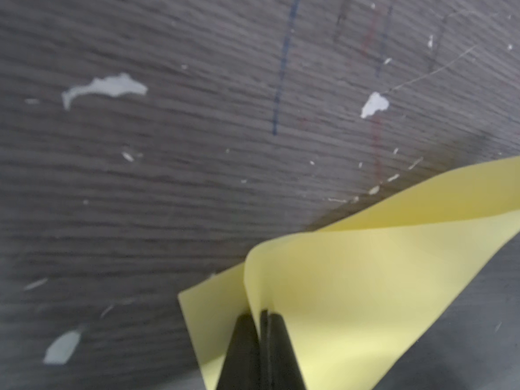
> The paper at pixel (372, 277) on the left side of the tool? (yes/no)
no
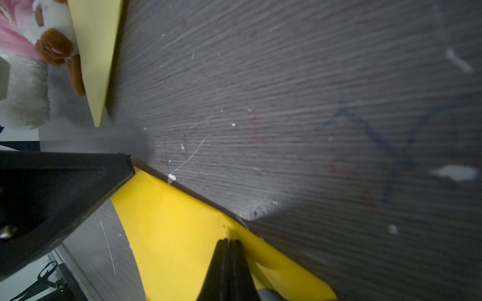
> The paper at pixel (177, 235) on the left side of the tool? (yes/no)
yes
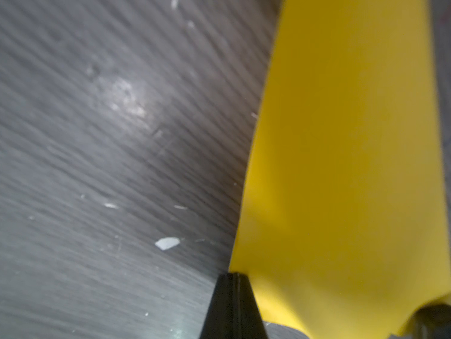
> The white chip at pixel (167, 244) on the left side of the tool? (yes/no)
yes
